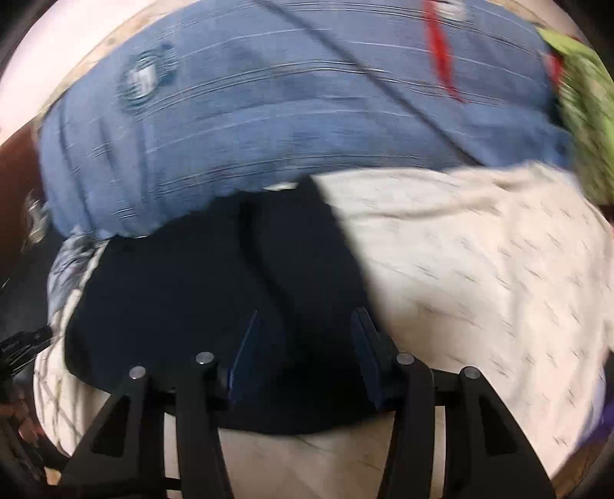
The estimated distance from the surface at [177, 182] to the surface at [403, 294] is 40 centimetres.
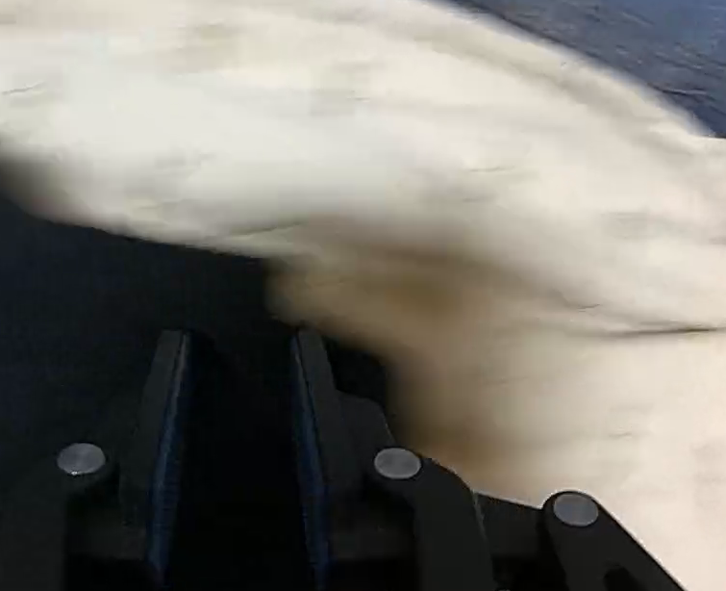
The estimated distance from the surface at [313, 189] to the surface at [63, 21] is 10 centimetres.
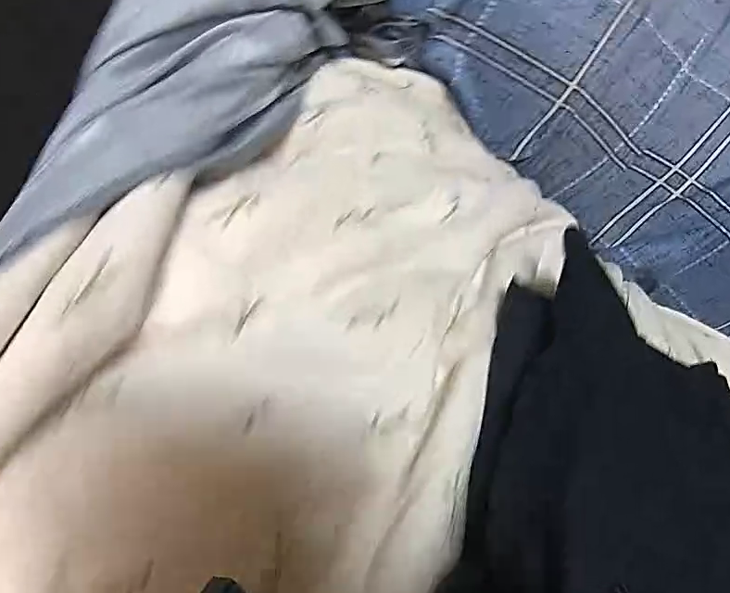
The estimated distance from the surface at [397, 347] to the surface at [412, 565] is 8 centimetres.
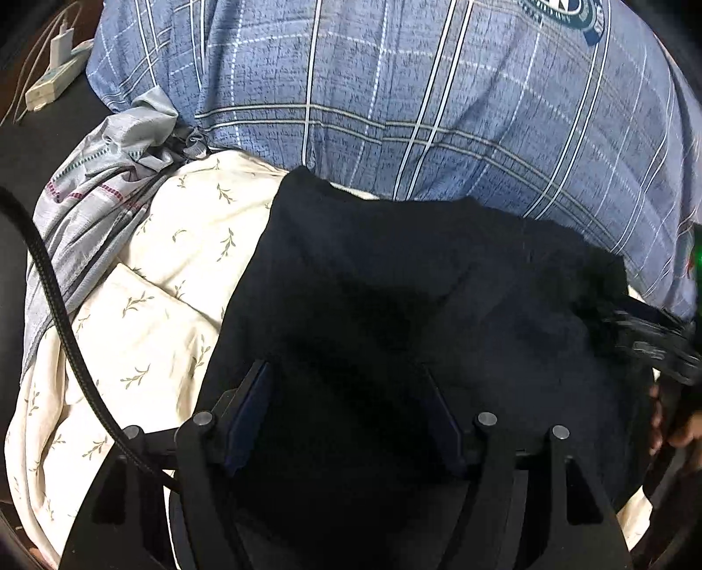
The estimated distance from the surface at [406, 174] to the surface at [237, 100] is 17 centimetres.
